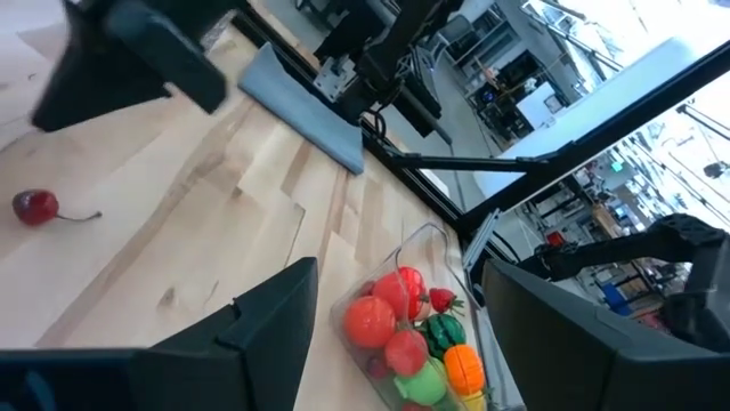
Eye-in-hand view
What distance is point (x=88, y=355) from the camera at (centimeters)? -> 3.5 cm
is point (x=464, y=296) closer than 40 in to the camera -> Yes
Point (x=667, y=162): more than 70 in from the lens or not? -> Yes
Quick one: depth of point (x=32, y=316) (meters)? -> 0.218 m
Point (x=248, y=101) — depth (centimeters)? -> 51.6 cm
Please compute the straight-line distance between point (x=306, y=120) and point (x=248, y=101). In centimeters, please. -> 9.8 cm
